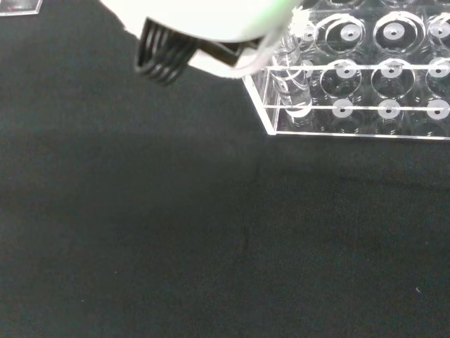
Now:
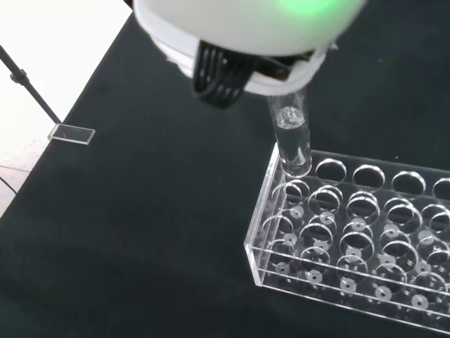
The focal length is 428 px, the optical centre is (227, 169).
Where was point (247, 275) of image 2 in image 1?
[256, 124]
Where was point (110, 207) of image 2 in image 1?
[76, 79]
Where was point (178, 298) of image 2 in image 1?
[176, 167]
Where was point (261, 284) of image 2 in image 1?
[275, 131]
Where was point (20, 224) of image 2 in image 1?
out of view
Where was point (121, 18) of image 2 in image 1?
out of view
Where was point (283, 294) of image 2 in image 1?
[305, 138]
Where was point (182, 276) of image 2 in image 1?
[176, 141]
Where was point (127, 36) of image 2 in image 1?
out of view
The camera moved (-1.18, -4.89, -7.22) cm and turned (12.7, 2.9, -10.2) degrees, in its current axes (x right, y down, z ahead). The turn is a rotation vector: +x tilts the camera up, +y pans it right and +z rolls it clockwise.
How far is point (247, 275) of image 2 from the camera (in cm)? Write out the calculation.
Match in image 1: (256, 124)
Lens distortion: small
Corrected for the turn = (256, 124) rotated by (-12.7, -2.9, 10.2) degrees = (233, 223)
Disparity in y = 223 - 275 = -52 px
Pixels from centre = 223 - 169 = 54 px
Depth = (focal length · move down - pixels from centre · move ahead) / disparity = (428 · (-4.89) - 54 · (-7.22)) / (-52) = (-2092.92 - (-389.88)) / (-52) = -1703.04 / (-52) = 32.8 cm
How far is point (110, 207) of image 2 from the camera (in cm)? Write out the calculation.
Match in image 1: (76, 79)
Lens distortion: small
Corrected for the turn = (76, 79) rotated by (-12.7, -2.9, 10.2) degrees = (66, 147)
Disparity in y = 147 - 207 = -60 px
Pixels from centre = 147 - 169 = -22 px
Depth = (focal length · move down - pixels from centre · move ahead) / disparity = (428 · (-4.89) - (-22) · (-7.22)) / (-60) = (-2092.92 - 158.84) / (-60) = -2251.76 / (-60) = 37.5 cm
